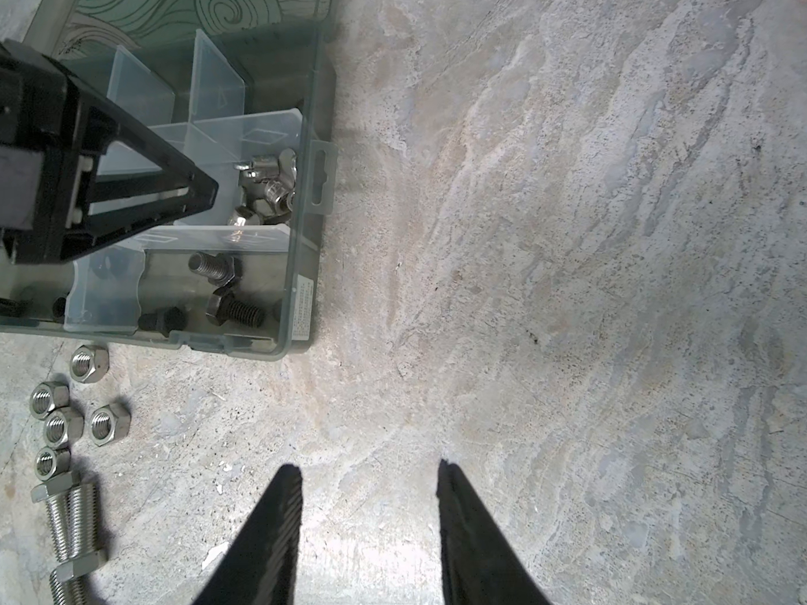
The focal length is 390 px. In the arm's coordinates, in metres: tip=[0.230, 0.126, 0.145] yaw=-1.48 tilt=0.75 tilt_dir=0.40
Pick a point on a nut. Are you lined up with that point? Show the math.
Nut: pixel (109, 428)
Where the gripper would land if it went straight down: (426, 416)
Gap right in the picture ≈ -0.228 m
Gap up in the picture ≈ -0.013 m
Picture right, in the arm's axes = (cos(yaw), sin(yaw)) = (cos(-1.48), sin(-1.48)) = (0.091, -0.996)
Picture up, in the arm's axes = (-sin(yaw), cos(yaw)) = (0.996, 0.091)
Move = gap right × picture right + gap up × picture up = -0.228 × (0.091, -0.996) + (-0.013) × (0.996, 0.091) = (-0.034, 0.226) m
New position = tip + move = (0.230, 0.126) + (-0.034, 0.226) = (0.196, 0.352) m
Distance to move = √((-0.034)² + 0.226²) = 0.229 m
Lined up (within 0.02 m)? 0.229 ≥ 0.02, so no
